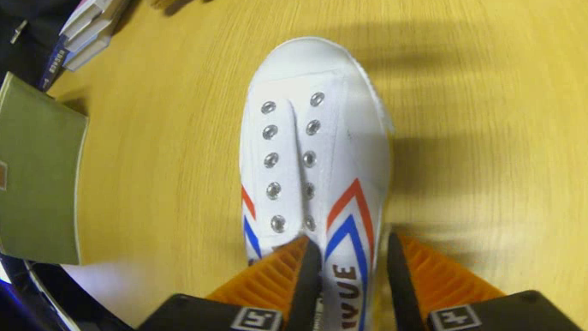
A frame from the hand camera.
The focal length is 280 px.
point (x=526, y=136) camera range:
13.3 centimeters
camera-to-point (x=393, y=9) distance:
19.1 centimeters
spatial distance the round wooden table at pixel (x=531, y=153) to point (x=477, y=297):
11.9 centimeters
front-most of point (x=181, y=127), the round wooden table at pixel (x=531, y=153):
the round wooden table at pixel (x=531, y=153)
point (x=163, y=14) distance from lens:
34.1 centimeters
point (x=227, y=10) range from camera:
27.3 centimeters
lens-to-point (x=477, y=297) distance:
7.5 centimeters
estimated depth of point (x=555, y=165):
12.1 centimeters
